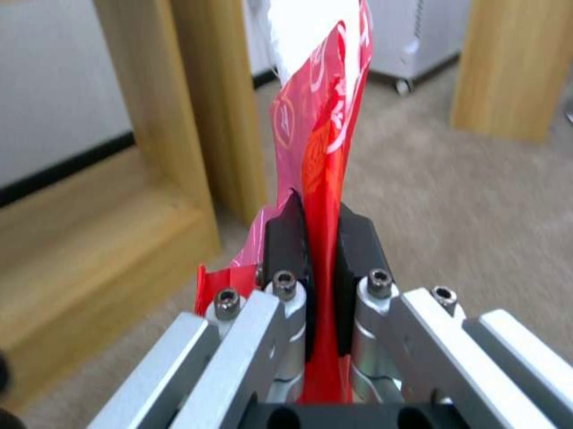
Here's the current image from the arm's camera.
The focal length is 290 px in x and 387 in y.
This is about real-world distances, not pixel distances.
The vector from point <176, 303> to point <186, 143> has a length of 22.3cm.
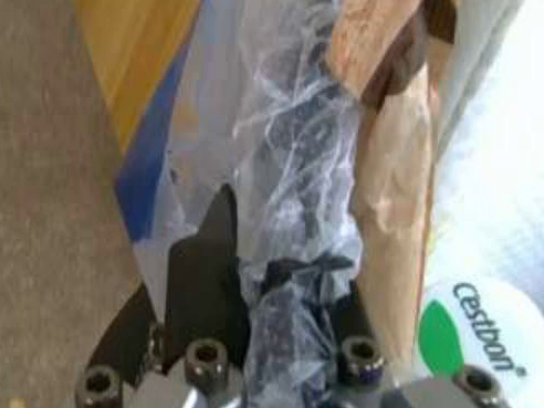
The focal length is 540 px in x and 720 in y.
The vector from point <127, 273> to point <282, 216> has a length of 43.8cm.
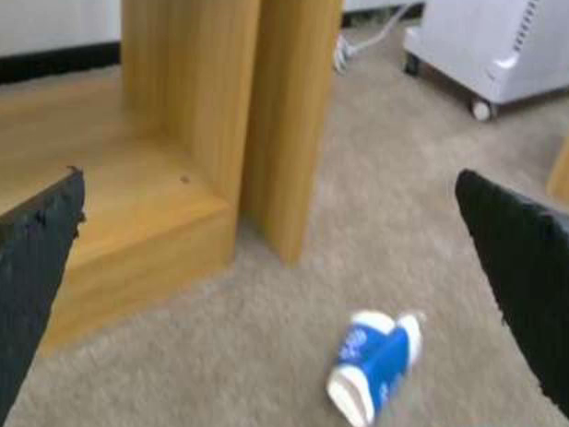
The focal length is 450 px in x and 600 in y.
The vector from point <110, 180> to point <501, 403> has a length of 56.6cm.
